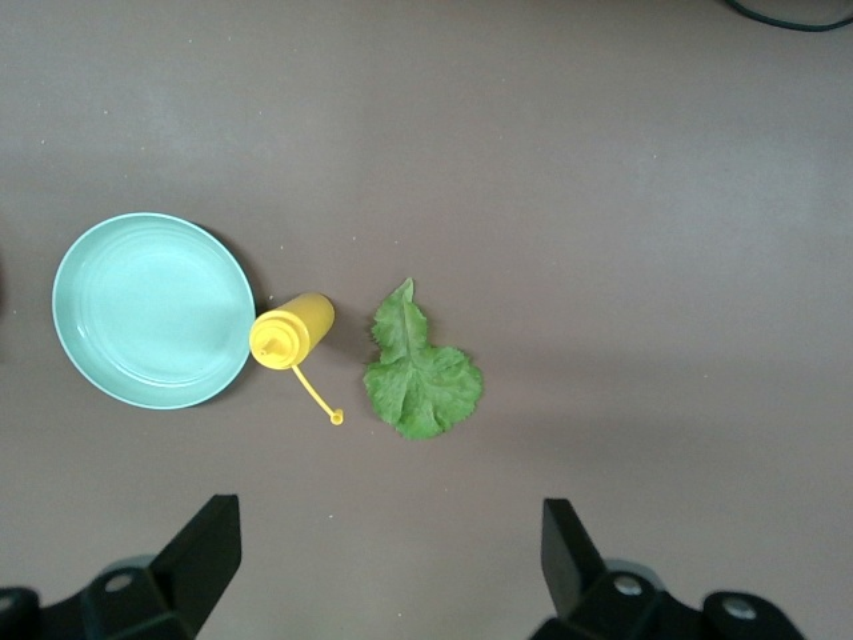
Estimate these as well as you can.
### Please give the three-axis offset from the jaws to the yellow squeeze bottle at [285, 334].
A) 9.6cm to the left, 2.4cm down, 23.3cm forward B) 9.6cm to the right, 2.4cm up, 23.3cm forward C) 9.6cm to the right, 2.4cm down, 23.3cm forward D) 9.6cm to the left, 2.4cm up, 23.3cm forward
D)

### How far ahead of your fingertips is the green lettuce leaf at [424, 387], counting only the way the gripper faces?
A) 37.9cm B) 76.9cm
A)

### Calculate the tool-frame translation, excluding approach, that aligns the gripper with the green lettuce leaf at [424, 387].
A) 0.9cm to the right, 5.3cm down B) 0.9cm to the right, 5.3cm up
A)

